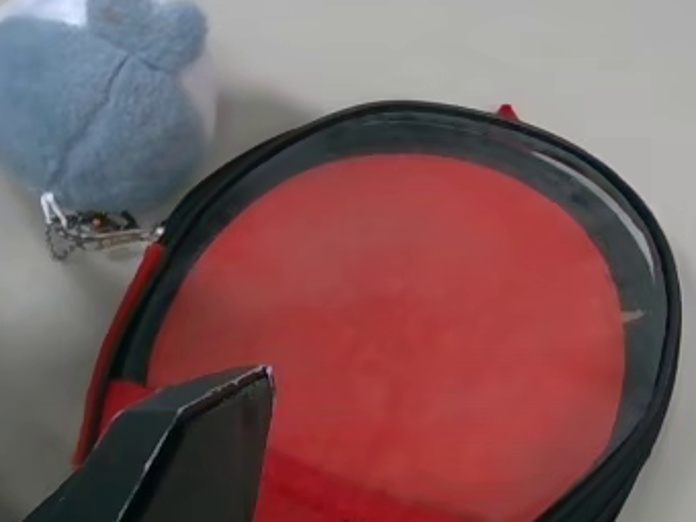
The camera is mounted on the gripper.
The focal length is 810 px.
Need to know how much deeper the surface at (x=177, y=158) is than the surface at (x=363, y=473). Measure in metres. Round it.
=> about 0.05 m
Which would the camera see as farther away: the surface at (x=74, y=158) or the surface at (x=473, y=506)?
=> the surface at (x=74, y=158)
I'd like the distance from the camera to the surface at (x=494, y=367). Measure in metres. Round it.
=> about 0.23 m
